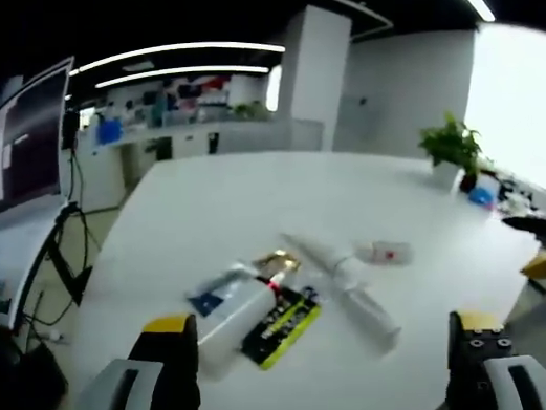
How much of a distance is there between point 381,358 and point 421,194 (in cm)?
72.0

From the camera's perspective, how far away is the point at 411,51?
6.422 ft

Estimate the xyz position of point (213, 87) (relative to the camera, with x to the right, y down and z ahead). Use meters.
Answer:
(-1.485, -2.688, 4.516)

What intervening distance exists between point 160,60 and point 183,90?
3.882 ft

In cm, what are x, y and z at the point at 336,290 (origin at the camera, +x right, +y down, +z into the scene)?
(9.1, 12.6, 29.7)

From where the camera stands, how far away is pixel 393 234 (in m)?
0.441

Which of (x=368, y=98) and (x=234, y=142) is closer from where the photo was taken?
(x=234, y=142)

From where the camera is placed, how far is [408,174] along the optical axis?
3.174ft

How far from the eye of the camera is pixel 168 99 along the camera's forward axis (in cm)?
423.7

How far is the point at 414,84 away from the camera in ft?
6.753

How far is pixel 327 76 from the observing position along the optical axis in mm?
2470

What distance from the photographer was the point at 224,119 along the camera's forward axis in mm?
3646

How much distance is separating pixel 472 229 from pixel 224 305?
0.693 metres

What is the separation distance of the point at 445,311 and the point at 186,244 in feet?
1.515

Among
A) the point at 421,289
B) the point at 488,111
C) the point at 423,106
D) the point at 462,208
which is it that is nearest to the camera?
the point at 421,289

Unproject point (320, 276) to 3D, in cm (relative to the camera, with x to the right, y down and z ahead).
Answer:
(7.2, 11.1, 32.8)

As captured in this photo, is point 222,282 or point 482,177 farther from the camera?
point 482,177

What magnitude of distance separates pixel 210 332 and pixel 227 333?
2.0 centimetres

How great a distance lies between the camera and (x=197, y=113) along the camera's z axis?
12.742 ft

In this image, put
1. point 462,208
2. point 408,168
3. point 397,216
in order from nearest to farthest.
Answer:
point 397,216 → point 462,208 → point 408,168

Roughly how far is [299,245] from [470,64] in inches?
107.15

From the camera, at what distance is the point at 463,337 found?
0.054 meters

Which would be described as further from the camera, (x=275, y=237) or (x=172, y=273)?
(x=275, y=237)
